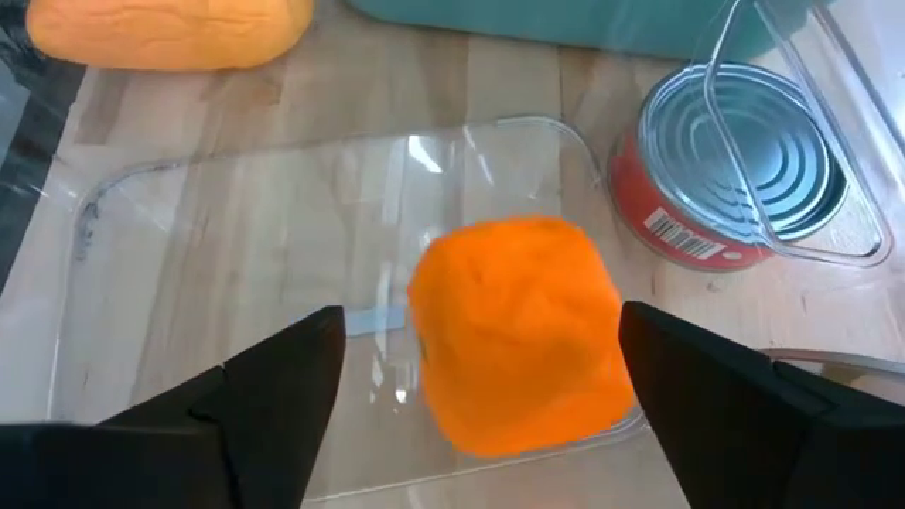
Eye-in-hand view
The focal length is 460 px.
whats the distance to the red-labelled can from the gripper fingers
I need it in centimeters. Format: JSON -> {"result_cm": 13.1}
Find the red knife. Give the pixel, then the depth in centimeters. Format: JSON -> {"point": null, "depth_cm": null}
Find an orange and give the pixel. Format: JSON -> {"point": [522, 332]}
